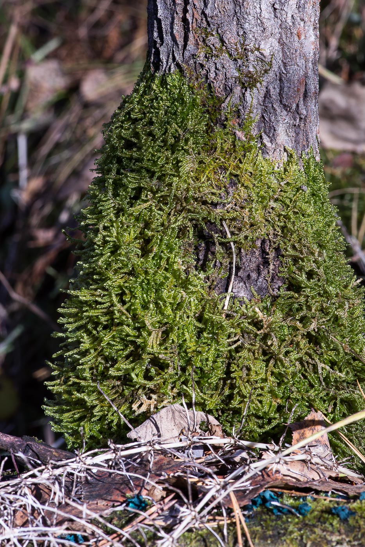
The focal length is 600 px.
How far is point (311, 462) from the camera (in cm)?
30.9
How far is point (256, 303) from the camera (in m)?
0.343
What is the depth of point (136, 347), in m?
0.330
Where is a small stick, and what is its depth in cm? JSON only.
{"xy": [233, 267], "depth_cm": 34.0}
